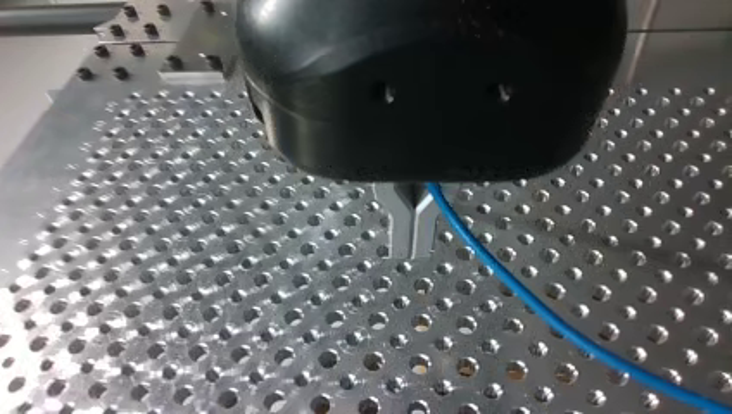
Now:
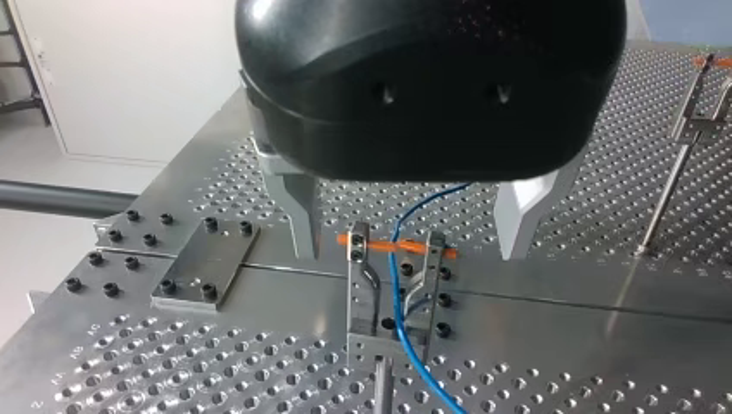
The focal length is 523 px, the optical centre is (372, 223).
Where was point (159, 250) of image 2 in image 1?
[160, 37]
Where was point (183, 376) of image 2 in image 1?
[201, 132]
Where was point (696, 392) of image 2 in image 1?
[714, 88]
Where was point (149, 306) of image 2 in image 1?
[159, 82]
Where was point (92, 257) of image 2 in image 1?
[98, 50]
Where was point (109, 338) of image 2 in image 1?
[126, 111]
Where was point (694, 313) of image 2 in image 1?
[717, 23]
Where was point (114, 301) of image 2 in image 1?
[125, 82]
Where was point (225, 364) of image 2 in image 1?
[239, 119]
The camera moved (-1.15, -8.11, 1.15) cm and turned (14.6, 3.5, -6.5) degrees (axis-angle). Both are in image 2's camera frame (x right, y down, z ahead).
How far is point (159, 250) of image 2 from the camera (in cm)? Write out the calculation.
Match in image 1: (160, 37)
Lens distortion: small
With the camera's turn undone = (160, 37) rotated by (-14.6, -3.5, 6.5) degrees = (150, 151)
Disparity in y = 151 − 250 = -99 px
Pixels from centre = 151 − 223 = -72 px
Depth = (focal length × move down − pixels from centre × move ahead) / disparity = (523 × (-8.11) − (-72) × 1.15) / (-99) = (-4241.53 − (-82.8)) / (-99) = -4158.73 / (-99) = 42.0 cm
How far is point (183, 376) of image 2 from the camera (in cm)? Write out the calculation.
Match in image 1: (201, 132)
Lens distortion: small
With the camera's turn undone = (201, 132) rotated by (-14.6, -3.5, 6.5) degrees = (172, 245)
Disparity in y = 245 − 376 = -131 px
Pixels from centre = 245 − 223 = 22 px
Depth = (focal length × move down − pixels from centre × move ahead) / disparity = (523 × (-8.11) − 22 × 1.15) / (-131) = (-4241.53 − 25.3) / (-131) = -4266.83 / (-131) = 32.6 cm
